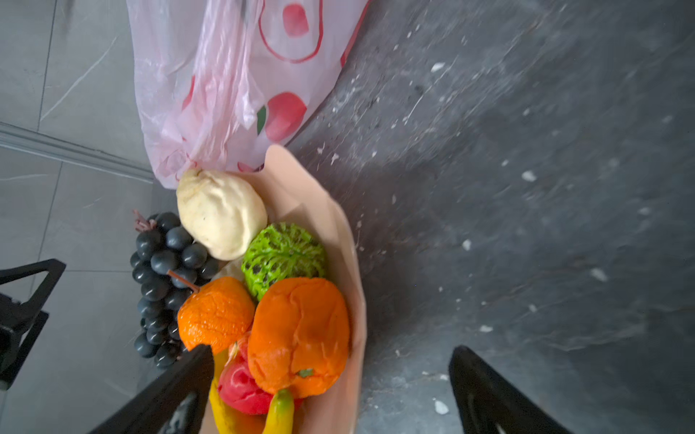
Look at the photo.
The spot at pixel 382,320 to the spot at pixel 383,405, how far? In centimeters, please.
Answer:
5.4 cm.
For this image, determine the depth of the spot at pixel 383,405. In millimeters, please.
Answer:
176 mm.
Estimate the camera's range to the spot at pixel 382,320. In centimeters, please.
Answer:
18.8 cm.
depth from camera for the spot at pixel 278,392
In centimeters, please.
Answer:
13.7 cm.
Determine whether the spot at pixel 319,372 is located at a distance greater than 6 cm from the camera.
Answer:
Yes.
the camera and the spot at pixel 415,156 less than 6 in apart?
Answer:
No.
